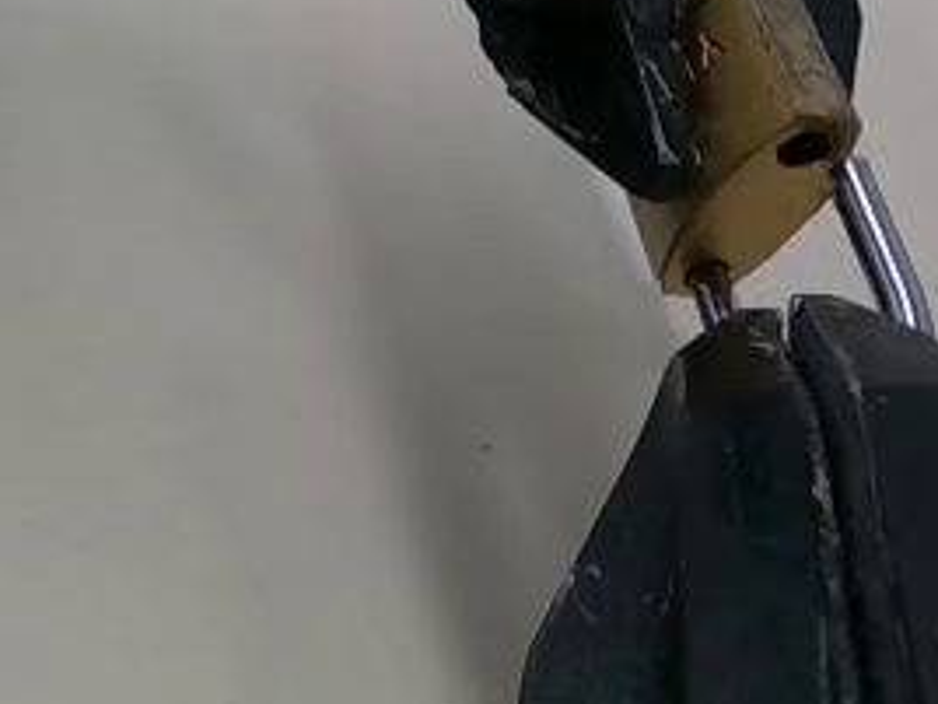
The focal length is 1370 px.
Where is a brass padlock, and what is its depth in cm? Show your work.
Pixel: (778, 127)
Edges: (694, 107), (855, 140)
Span in the image = √((855 − 694)² + (140 − 107)²) = 164 px
True span ≈ 1.4 cm
Depth = focal length × true span / span in the image = 1370 × 1.4 / 164 = 11.7 cm
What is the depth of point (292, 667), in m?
0.242
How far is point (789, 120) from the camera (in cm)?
11.0
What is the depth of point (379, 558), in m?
0.261
